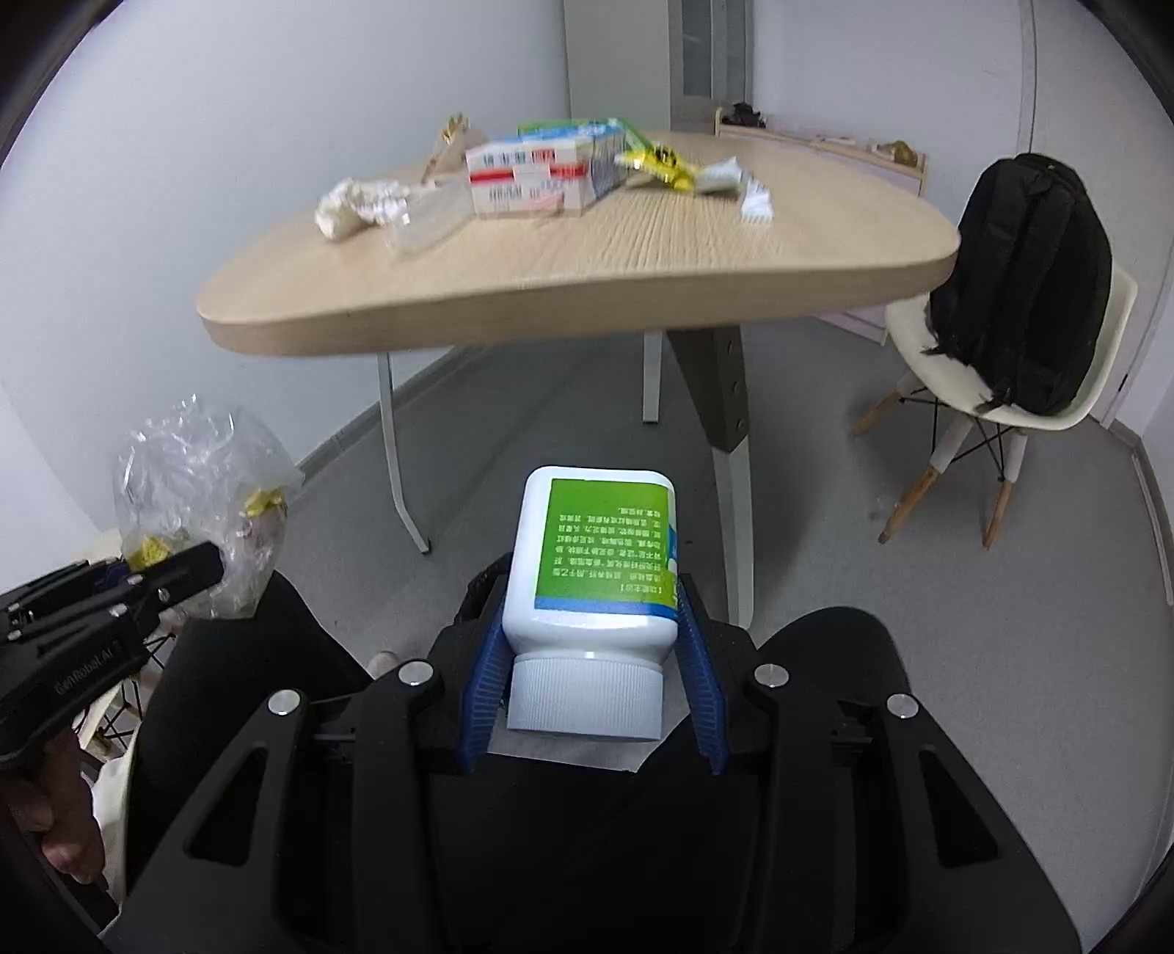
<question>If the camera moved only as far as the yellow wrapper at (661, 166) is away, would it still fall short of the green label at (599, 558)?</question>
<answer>No</answer>
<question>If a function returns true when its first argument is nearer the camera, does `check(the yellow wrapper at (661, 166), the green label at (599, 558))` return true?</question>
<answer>No</answer>
